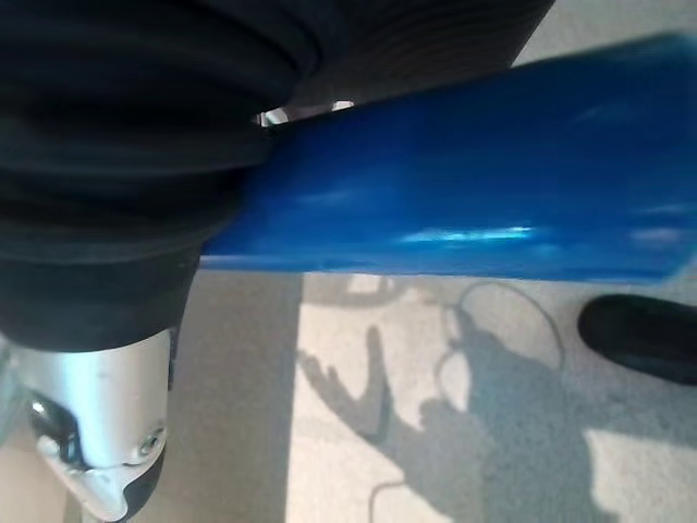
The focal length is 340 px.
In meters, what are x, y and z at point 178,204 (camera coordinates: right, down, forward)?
(-0.027, -0.013, 0.061)

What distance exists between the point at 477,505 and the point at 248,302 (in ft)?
1.159

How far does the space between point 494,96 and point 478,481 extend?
402 millimetres

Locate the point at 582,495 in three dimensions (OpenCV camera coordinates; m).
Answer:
(0.238, 0.207, 0.327)

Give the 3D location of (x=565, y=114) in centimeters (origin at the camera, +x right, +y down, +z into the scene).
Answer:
(3.3, -2.3, 4.8)

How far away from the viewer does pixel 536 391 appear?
0.356 meters

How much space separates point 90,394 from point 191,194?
5.7 cm

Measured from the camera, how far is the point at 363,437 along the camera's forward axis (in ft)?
1.309

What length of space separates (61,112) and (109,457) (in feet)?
0.305

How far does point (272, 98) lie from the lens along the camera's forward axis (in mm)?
57

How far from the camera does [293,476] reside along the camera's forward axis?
419 mm

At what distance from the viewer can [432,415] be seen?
1.255ft

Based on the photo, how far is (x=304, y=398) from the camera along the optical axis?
0.432 metres

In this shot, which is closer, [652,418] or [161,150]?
[161,150]

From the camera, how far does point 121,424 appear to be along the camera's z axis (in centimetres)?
9.1

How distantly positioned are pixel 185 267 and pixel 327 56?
0.051 metres

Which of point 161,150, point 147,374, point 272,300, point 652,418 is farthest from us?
point 272,300

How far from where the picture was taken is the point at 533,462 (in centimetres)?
34.6

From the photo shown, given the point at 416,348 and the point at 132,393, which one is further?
the point at 416,348

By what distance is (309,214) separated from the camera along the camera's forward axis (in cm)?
7.5

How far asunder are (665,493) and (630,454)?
0.040m

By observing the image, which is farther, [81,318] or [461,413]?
[461,413]

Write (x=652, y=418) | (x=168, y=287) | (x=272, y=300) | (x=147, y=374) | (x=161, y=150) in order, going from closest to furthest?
(x=161, y=150) → (x=168, y=287) → (x=147, y=374) → (x=652, y=418) → (x=272, y=300)
